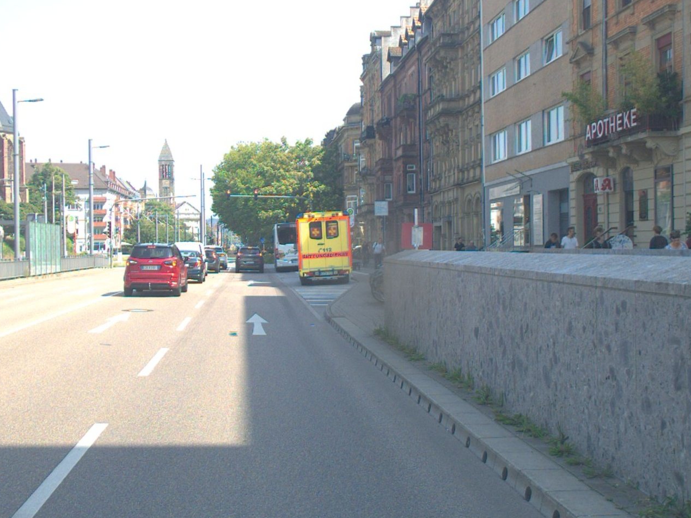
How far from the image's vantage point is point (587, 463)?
5.98 m

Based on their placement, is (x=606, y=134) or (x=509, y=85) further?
(x=509, y=85)

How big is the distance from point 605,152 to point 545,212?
810 cm

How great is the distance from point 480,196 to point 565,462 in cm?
4559

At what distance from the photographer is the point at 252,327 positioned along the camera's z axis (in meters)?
17.5

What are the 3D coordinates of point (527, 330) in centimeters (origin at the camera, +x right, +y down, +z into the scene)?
(152, 57, 749)

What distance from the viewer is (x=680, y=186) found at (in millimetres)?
27969

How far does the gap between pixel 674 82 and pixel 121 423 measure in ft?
80.5

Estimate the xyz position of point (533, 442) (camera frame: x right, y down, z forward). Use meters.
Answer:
(1.40, 1.31, 6.70)

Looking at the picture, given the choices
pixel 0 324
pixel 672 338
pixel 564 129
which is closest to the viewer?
pixel 672 338

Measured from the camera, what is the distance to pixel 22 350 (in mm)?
12970

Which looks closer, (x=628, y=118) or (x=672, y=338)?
(x=672, y=338)

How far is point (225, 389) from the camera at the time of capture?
9.57m

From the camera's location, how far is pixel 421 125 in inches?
2625

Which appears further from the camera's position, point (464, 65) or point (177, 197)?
point (177, 197)

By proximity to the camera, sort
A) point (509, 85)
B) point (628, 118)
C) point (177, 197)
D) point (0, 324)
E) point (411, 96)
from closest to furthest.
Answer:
point (0, 324) < point (628, 118) < point (509, 85) < point (411, 96) < point (177, 197)

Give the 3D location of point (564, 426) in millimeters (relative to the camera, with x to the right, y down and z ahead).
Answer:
(1598, 1170, 6576)

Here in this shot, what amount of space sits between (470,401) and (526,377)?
0.99 metres

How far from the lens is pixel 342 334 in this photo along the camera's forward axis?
53.6 feet

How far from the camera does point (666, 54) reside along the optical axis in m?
29.5

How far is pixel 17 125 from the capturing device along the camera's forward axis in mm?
41692

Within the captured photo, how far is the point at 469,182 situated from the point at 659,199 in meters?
23.2

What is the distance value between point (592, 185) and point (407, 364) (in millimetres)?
26178
